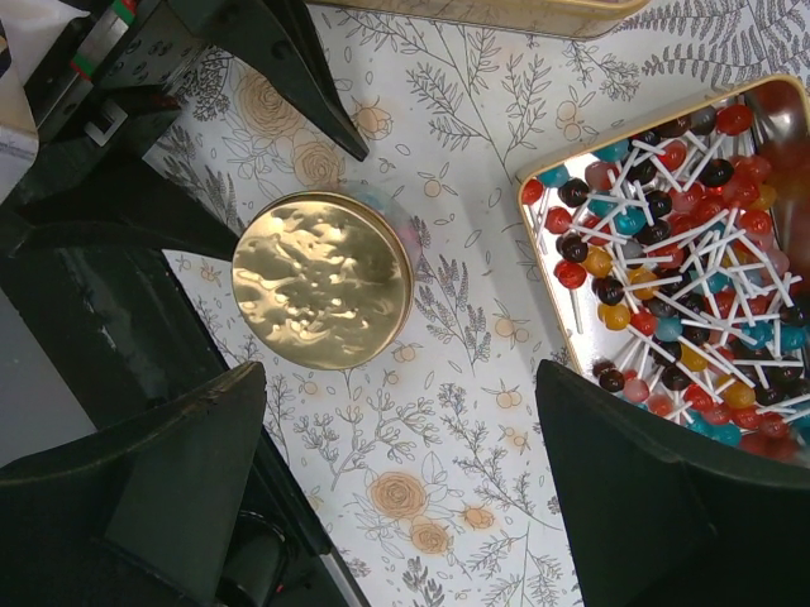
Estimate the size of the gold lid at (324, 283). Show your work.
Physical size ≈ 8.0 cm
Edge pixels: (265, 210), (379, 352)
Size in the image = √((379 − 265)² + (352 − 210)²) = 182 px
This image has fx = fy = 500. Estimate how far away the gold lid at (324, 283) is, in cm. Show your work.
Distance = focal length × physical size / size in the image = 500 × 8.0 / 182 = 22.0 cm
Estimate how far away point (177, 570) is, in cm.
9.3
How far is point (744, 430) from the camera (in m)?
0.27
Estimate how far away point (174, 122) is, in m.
0.28
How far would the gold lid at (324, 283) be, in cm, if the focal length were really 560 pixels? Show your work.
Distance = focal length × physical size / size in the image = 560 × 8.0 / 182 = 24.6 cm
